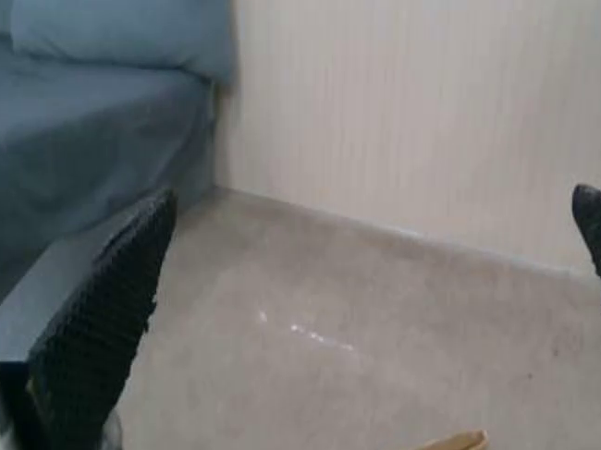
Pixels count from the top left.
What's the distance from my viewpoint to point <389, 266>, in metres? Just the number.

1.096

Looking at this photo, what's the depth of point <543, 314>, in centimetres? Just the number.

95.4

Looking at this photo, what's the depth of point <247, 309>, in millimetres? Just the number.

953

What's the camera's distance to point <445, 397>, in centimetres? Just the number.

76.6

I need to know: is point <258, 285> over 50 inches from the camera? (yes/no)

no

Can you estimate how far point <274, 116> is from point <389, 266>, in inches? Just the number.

18.3

